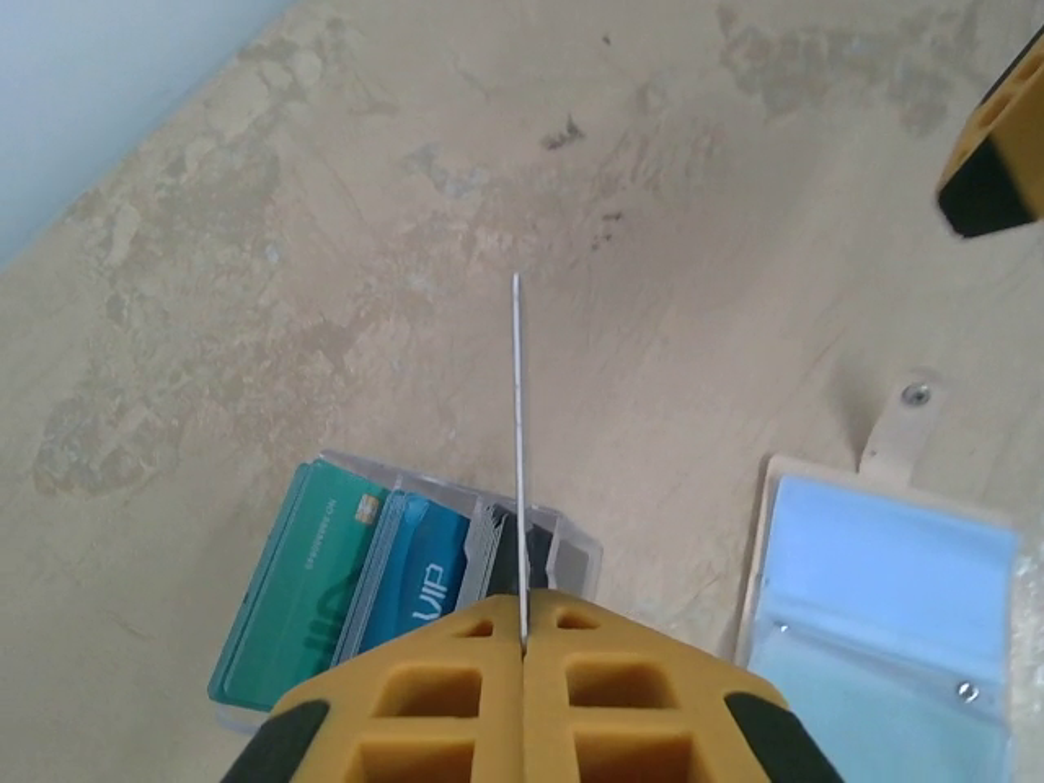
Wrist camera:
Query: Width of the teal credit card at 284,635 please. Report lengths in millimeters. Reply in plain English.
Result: I'd estimate 37 millimetres.
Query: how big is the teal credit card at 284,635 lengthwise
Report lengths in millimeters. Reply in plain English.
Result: Around 87 millimetres, longest side.
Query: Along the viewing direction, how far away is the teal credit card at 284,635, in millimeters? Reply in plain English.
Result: I'd estimate 225 millimetres.
